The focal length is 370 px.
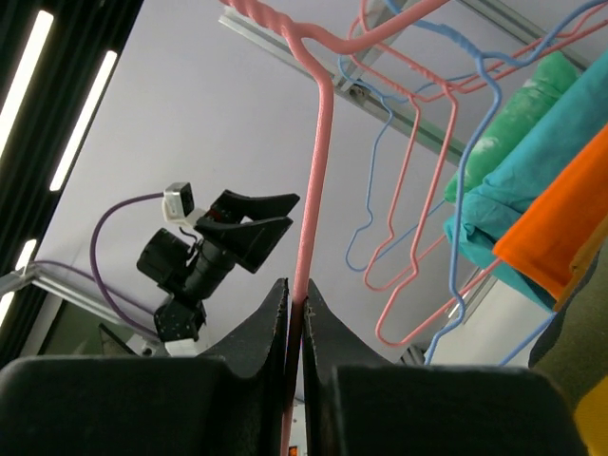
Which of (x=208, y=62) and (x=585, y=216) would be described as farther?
(x=208, y=62)

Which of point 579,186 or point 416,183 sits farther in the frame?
point 416,183

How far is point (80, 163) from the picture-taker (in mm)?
820

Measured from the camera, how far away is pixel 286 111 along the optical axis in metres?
0.784

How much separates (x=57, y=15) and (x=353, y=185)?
9.042 feet

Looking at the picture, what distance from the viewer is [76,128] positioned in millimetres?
2682

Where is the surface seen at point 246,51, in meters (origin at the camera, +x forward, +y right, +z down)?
(0.750, -0.116, -0.364)

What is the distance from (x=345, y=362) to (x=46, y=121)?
324.1 cm

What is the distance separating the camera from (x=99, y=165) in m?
0.820

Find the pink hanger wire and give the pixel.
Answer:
(313, 190)

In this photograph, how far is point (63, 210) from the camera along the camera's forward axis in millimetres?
852

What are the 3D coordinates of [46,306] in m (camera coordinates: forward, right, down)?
(3.469, -2.431, 0.708)

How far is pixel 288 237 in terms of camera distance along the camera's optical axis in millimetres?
854

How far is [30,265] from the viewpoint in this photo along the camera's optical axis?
34.37 inches

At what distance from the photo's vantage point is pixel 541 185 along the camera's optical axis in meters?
0.380

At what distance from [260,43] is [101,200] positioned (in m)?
0.504

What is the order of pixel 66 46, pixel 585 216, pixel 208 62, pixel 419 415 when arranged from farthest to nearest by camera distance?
pixel 66 46 > pixel 208 62 > pixel 585 216 > pixel 419 415

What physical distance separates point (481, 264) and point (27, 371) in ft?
1.452
